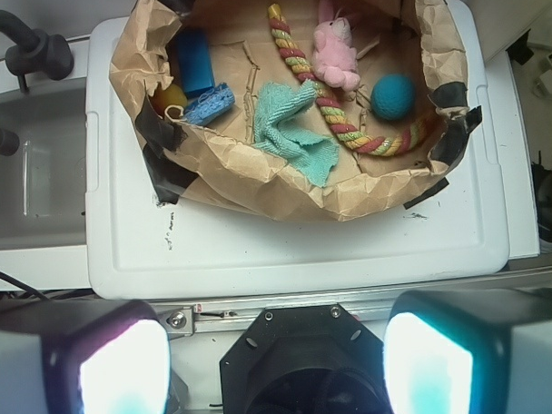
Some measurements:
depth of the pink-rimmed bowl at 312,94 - No pink-rimmed bowl visible
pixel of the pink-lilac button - Can't see any pink-lilac button
white lid pixel - 290,253
the brown paper bowl at 262,176 depth from viewpoint - 20 cm
point 365,308 z-depth - 29 cm
mint cloth pixel - 294,126
